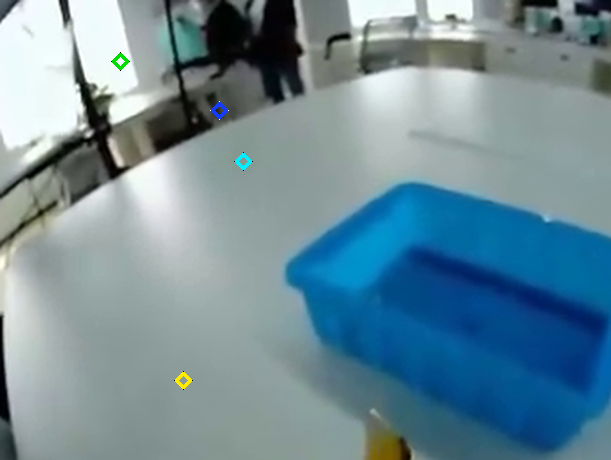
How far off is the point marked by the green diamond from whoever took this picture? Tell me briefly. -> That's 313.4 cm.
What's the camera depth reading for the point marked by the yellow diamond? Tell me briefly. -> Roughly 22.4 cm from the viewpoint.
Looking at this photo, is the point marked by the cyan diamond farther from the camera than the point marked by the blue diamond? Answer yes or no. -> no
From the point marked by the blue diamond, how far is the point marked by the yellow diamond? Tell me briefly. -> I'd say 219.8 cm.
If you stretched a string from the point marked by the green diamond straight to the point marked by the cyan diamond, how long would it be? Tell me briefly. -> Best guess: 348.2 cm.
